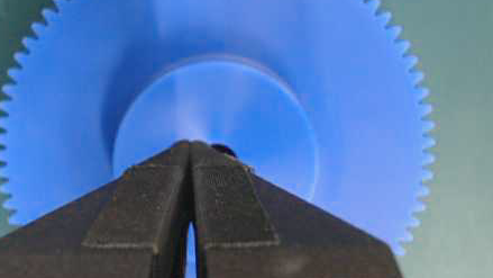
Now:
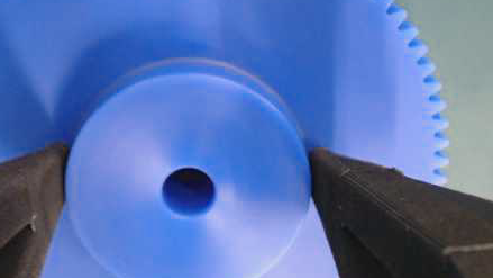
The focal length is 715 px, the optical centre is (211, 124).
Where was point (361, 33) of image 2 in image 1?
[351, 28]
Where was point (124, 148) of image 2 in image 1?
[161, 121]
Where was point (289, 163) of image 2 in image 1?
[298, 133]
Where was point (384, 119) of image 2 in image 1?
[375, 101]
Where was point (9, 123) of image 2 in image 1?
[66, 109]
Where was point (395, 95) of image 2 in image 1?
[383, 80]
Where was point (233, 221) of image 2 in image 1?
hidden
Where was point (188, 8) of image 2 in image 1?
[211, 10]
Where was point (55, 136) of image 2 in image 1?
[103, 120]
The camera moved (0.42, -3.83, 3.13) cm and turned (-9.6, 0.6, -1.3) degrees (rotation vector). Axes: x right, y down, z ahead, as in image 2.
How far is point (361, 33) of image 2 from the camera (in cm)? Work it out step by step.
Same point in image 1: (351, 28)
Lens distortion: small
Corrected for the turn = (351, 28) rotated by (9.6, -0.6, 1.3) degrees = (352, -94)
Disparity in y = -94 - 33 = -127 px
Pixels from centre = -94 - 124 = -218 px
Depth = (focal length * move down - pixels from centre * move ahead) / disparity = (715 * (-3.83) - (-218) * 3.13) / (-127) = (-2738.45 - (-682.34)) / (-127) = -2056.11 / (-127) = 16.2 cm
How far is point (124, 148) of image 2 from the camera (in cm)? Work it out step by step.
Same point in image 1: (161, 121)
Lens distortion: small
Corrected for the turn = (161, 121) rotated by (9.6, -0.6, 1.3) degrees = (154, -1)
Disparity in y = -1 - 148 = -149 px
Pixels from centre = -1 - 124 = -125 px
Depth = (focal length * move down - pixels from centre * move ahead) / disparity = (715 * (-3.83) - (-125) * 3.13) / (-149) = (-2738.45 - (-391.25)) / (-149) = -2347.2 / (-149) = 15.8 cm
